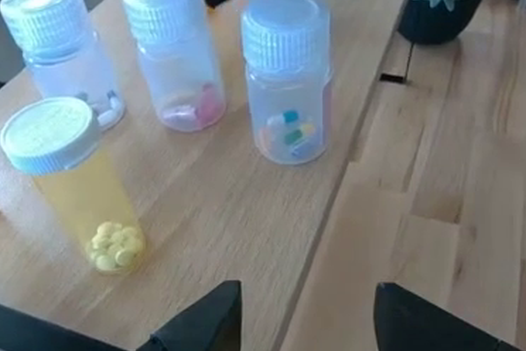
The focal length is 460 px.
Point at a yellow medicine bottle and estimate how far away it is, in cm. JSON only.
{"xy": [53, 149], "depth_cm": 12.2}
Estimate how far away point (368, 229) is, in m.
0.35
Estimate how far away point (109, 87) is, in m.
0.22
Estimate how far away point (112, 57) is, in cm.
26.5
